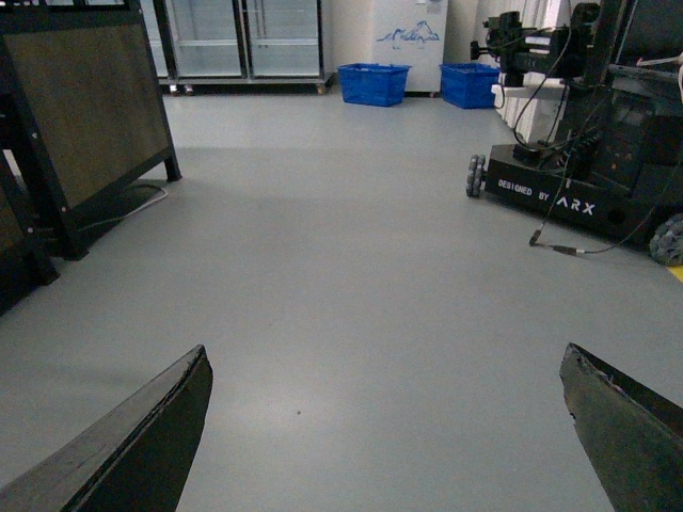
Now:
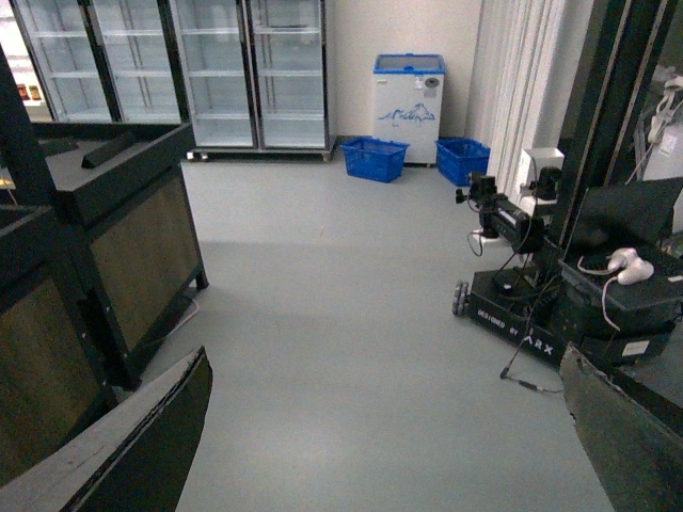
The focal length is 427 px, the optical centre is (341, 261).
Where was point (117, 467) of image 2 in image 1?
on the gripper
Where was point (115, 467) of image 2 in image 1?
on the gripper
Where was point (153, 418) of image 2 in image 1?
on the gripper
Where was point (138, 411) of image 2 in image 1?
on the gripper
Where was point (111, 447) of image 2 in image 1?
on the gripper
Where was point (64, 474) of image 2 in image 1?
on the gripper
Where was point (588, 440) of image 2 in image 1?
on the gripper
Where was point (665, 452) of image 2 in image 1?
on the gripper
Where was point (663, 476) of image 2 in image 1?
on the gripper
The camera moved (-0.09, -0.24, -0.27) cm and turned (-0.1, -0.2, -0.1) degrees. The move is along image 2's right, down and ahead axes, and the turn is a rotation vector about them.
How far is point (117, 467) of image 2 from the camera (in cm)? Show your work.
Match in image 1: it moves with the camera, so can't triangulate
Estimated depth ≈ 6.7 cm
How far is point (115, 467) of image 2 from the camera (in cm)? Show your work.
Match in image 1: it moves with the camera, so can't triangulate
Estimated depth ≈ 6.7 cm
